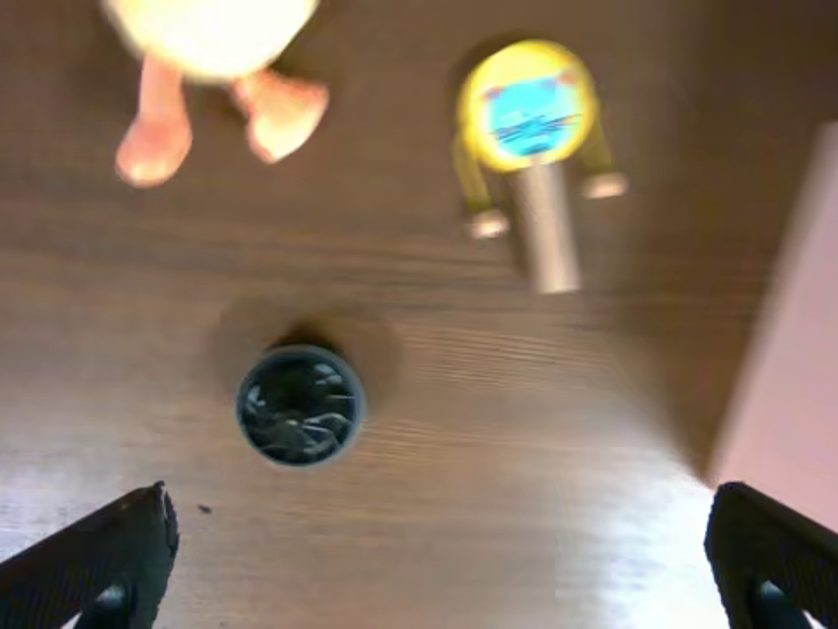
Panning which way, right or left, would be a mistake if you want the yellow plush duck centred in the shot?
Right
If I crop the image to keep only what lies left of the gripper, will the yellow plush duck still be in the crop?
Yes
